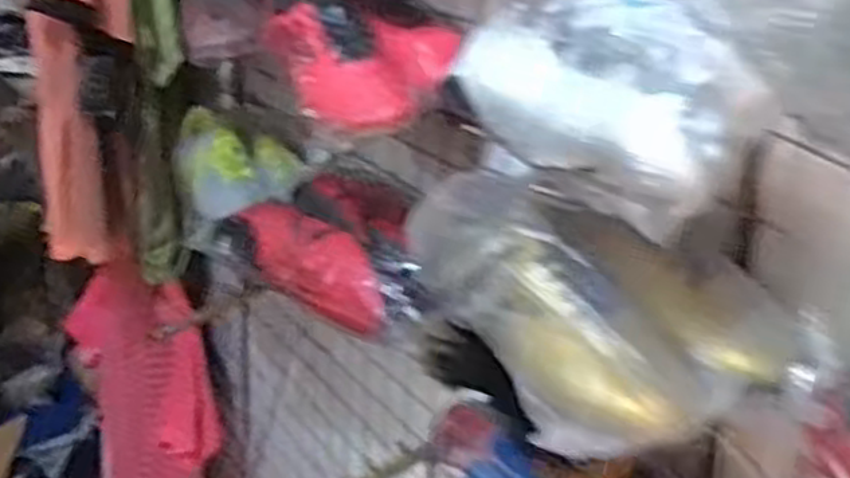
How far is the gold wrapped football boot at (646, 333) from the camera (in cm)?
63.2
